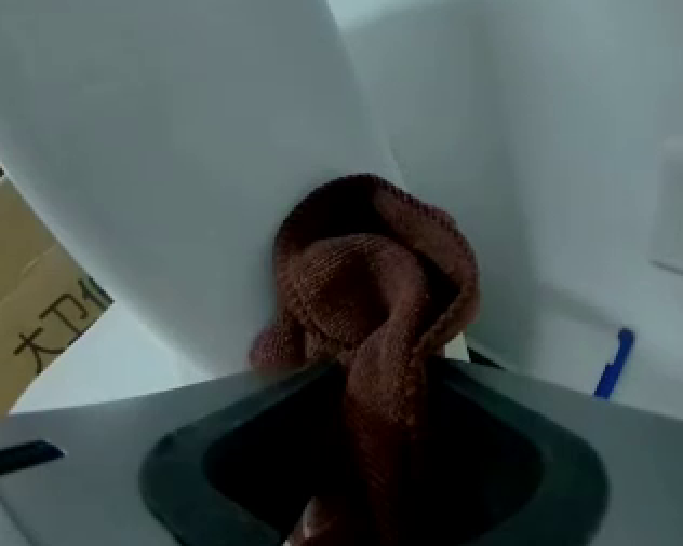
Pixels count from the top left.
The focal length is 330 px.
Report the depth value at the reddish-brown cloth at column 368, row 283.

4.2 inches

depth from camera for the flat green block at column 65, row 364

not in view

